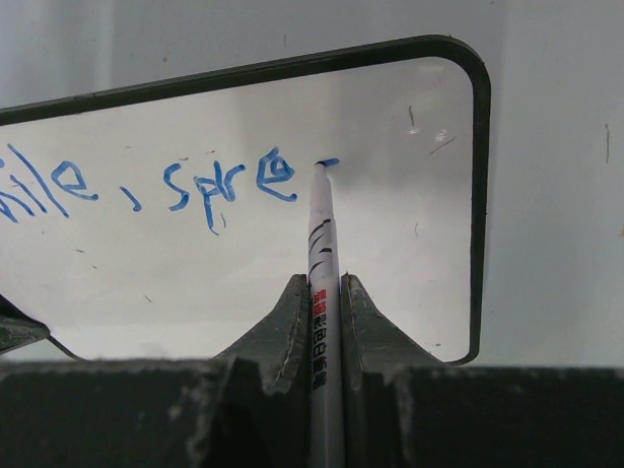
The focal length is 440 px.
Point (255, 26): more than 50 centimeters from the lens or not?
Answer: No.
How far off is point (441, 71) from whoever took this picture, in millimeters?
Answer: About 138 millimeters.
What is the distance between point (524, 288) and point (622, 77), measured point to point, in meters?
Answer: About 0.151 meters, straight-line.
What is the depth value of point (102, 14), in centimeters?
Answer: Looks like 38.3 centimeters.
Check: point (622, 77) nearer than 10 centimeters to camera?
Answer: No.
